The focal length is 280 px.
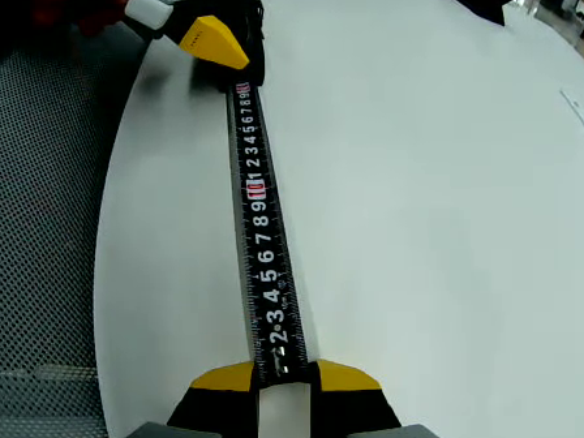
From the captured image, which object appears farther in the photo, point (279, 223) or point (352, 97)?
point (352, 97)

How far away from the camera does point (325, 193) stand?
0.16 meters

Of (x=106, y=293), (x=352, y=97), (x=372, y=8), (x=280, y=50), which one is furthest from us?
(x=372, y=8)

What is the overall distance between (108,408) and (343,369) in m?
0.14

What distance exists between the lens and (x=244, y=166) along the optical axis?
0.506 ft

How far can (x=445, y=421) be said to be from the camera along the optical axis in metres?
0.10

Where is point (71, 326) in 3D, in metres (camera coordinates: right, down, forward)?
(-0.149, 0.072, 0.132)

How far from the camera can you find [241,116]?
0.586 feet

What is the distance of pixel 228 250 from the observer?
149 millimetres

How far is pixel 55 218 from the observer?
152 mm

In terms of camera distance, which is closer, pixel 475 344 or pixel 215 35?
pixel 475 344

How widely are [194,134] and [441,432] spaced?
0.25 m

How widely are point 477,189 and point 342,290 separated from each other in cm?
12.1

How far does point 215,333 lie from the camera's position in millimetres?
130

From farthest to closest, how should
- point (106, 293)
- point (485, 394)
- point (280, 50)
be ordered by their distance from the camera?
point (280, 50) > point (106, 293) > point (485, 394)

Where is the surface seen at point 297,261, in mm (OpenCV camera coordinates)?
(3, 23, 146)

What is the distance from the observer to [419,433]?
0.05 meters

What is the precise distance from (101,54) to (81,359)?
307mm

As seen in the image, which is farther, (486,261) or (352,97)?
(352,97)

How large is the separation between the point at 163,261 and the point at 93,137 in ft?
0.52

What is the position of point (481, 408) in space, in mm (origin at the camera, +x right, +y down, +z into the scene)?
(111, 108, 102)

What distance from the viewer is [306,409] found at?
11.2cm

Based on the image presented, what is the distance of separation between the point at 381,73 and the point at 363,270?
0.18m
